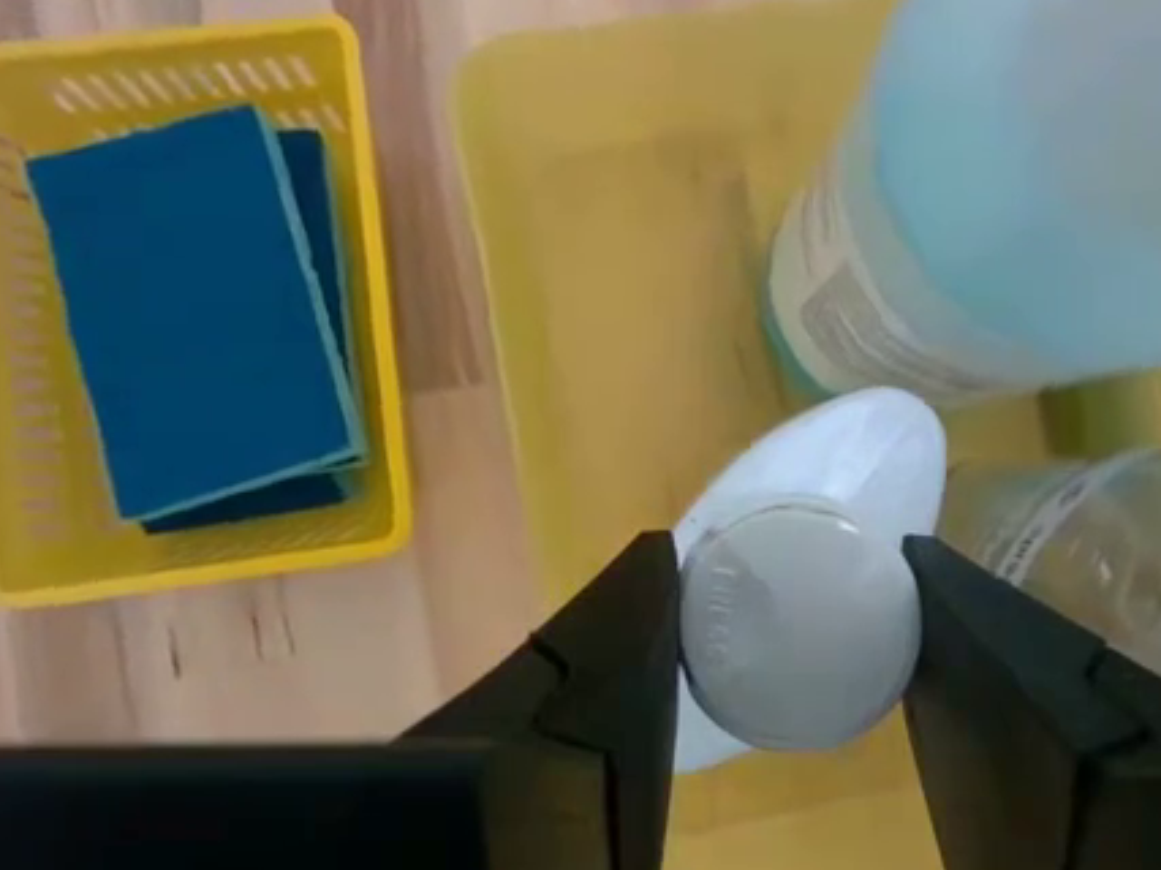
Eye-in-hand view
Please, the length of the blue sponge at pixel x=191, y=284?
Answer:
Somewhere around 106 mm.
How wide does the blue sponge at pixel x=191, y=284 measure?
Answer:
The blue sponge at pixel x=191, y=284: about 68 mm.
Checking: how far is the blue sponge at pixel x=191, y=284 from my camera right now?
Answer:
246 mm or so.
